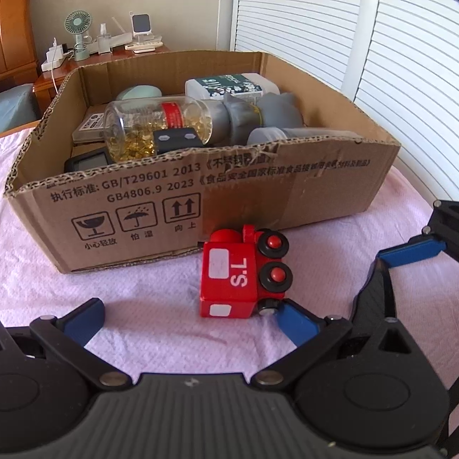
From the camera's viewpoint, the closer of the cardboard box at (151, 209) and the white bottle at (104, 37) is the cardboard box.
The estimated width of the red toy train at (246, 279) is 5 cm.
The red toy train at (246, 279) sits 13 cm from the camera.
